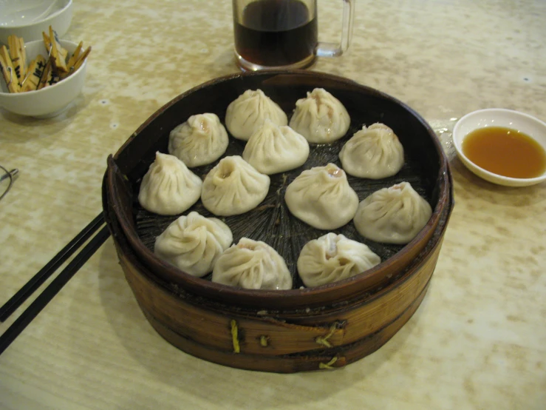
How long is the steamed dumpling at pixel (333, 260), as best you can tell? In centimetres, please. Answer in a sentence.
That's around 5.1cm.
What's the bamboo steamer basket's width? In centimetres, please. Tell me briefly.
Around 20.5cm across.
